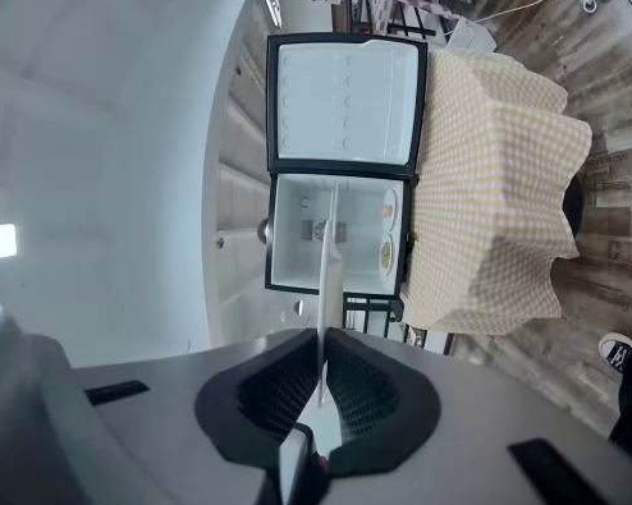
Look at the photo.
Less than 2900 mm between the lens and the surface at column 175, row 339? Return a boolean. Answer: true
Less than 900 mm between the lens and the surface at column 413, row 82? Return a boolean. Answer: true
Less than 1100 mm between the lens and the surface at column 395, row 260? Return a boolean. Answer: true
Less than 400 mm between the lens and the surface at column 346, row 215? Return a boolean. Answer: false
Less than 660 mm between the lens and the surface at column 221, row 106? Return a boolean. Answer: false
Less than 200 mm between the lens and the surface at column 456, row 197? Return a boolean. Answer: false
